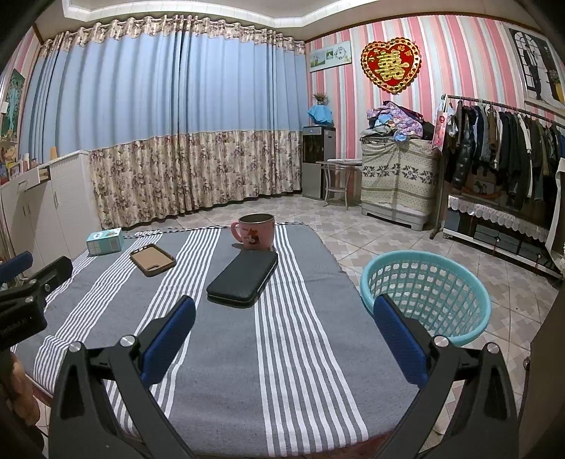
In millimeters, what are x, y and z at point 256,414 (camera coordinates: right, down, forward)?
(-25, 166, 145)

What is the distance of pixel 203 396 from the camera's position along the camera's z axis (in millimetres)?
159

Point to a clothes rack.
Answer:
[501, 148]

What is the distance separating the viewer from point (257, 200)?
2.949 metres

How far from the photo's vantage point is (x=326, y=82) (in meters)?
2.569

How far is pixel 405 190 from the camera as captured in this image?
5.904 feet

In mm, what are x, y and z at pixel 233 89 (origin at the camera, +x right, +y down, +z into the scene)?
(-624, -1778, 2237)

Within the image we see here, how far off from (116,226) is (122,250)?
1947 mm

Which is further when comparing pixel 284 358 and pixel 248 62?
pixel 248 62

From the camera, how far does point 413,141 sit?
62.86 inches

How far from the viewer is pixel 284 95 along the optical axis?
264.5 centimetres

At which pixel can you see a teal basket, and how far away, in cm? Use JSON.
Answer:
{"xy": [426, 291], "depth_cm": 39.2}

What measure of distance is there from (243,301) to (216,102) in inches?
102.94

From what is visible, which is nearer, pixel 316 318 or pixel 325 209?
pixel 316 318

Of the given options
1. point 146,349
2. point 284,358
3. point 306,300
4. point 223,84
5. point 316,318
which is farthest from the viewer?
point 223,84

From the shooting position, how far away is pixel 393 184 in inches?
73.97

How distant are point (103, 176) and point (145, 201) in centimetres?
58.0

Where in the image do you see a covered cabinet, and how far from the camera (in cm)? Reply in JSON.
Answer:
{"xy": [395, 180], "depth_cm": 185.0}

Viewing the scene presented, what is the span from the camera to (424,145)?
1526 millimetres

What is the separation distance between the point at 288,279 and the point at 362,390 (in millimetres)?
230
